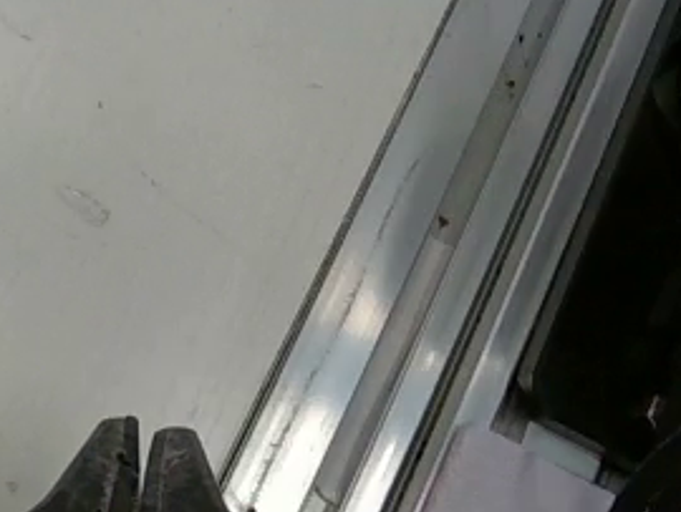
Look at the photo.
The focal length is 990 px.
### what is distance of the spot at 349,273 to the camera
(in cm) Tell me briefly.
Estimated at 25.2 cm.

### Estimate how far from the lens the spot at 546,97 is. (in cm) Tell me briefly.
Depth: 29.1 cm.

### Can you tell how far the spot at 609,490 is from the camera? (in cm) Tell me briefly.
Roughly 25.4 cm from the viewpoint.

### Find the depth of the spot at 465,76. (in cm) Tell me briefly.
Roughly 27.7 cm from the viewpoint.

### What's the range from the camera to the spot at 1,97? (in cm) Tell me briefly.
It's 23.0 cm away.

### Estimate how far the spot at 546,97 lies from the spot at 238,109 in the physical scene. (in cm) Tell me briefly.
roughly 9.2 cm

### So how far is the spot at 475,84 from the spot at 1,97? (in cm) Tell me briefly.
Straight line: 12.6 cm.

